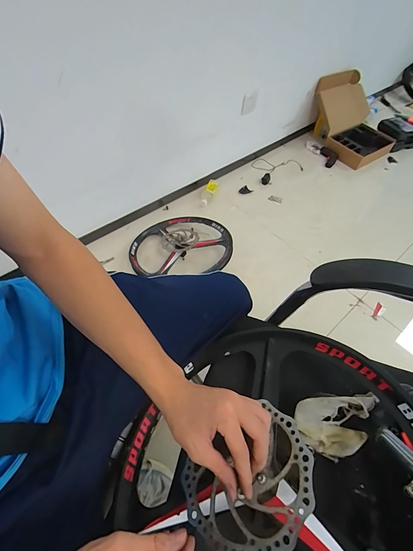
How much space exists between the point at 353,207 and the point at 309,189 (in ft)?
0.84

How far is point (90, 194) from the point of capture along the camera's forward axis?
38.68 inches

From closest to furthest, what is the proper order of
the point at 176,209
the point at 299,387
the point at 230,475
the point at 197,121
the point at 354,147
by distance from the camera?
the point at 230,475 → the point at 299,387 → the point at 197,121 → the point at 176,209 → the point at 354,147

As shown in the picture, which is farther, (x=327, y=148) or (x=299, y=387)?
(x=327, y=148)

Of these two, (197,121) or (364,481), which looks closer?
(364,481)

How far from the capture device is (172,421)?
319 millimetres

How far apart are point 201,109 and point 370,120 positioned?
6.105 feet

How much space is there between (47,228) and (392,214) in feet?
5.14

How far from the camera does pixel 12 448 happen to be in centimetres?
30.9

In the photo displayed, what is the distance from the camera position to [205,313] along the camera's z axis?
20.30 inches

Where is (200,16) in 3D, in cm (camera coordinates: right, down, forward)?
(-1.0, -41.0, 45.1)

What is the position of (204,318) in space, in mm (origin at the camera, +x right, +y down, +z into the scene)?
(-4, 78, 511)

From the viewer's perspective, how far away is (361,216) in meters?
1.43

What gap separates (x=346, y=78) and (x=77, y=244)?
226.5cm

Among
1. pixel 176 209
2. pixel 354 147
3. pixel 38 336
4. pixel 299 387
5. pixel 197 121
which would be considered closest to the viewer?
pixel 38 336

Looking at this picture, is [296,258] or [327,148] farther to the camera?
[327,148]

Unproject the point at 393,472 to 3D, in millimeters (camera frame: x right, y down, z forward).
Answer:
(269, 283, 410)

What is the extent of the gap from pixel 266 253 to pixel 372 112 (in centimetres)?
167.6

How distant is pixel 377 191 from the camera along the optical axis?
63.10 inches

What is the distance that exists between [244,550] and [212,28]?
0.71 m

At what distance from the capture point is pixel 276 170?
5.518ft

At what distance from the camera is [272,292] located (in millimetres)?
1300
